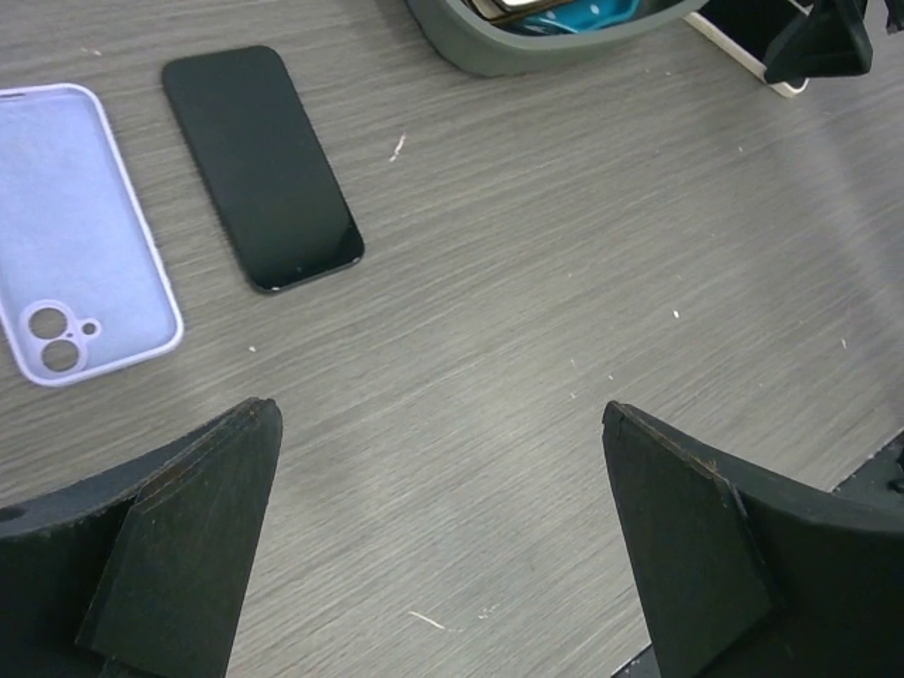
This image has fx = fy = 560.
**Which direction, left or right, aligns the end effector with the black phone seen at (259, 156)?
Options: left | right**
left

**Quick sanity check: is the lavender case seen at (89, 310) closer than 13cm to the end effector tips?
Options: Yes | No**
No

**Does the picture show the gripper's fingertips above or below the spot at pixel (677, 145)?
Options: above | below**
below

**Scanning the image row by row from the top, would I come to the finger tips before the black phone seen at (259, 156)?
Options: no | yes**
no

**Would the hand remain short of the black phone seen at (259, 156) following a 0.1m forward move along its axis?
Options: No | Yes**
Yes

